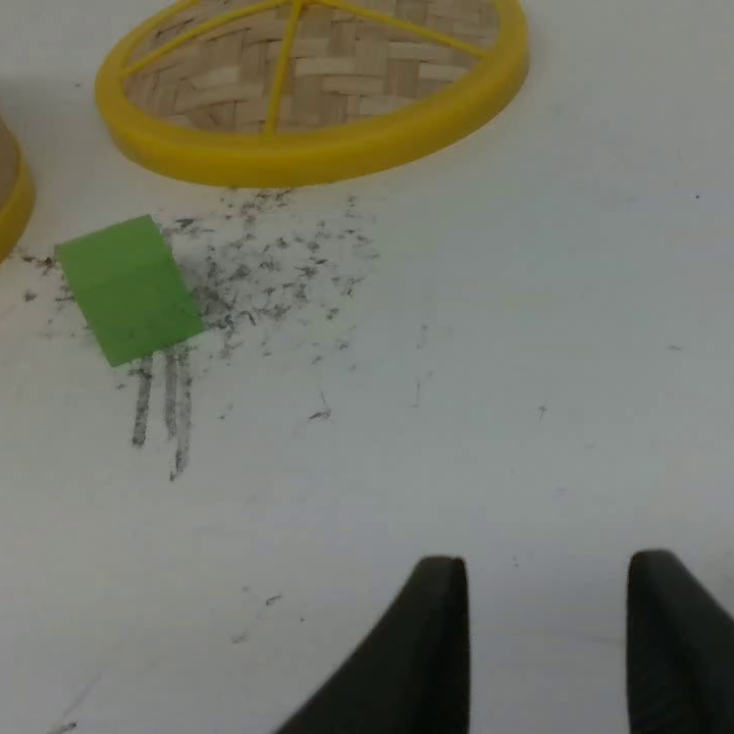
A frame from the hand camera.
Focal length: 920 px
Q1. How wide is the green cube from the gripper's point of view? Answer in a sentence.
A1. I'd estimate 35 millimetres.

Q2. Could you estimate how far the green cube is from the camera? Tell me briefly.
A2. Around 315 millimetres.

